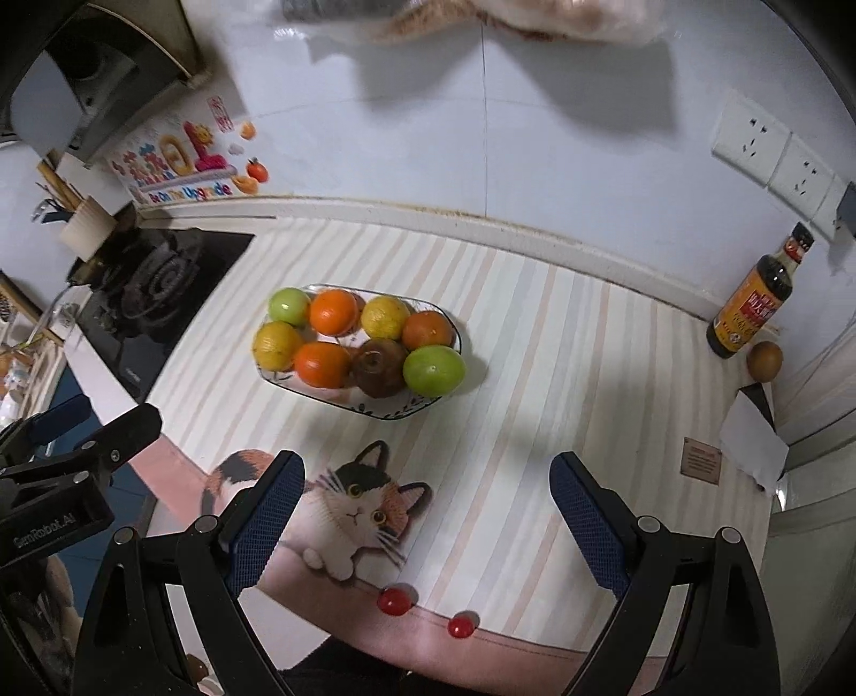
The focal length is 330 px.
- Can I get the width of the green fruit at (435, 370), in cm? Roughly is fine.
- The green fruit at (435, 370): about 6 centimeters.
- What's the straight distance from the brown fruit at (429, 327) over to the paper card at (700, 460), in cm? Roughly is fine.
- 38 centimeters or so.
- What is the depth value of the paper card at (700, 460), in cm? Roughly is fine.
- Estimated at 30 centimeters.
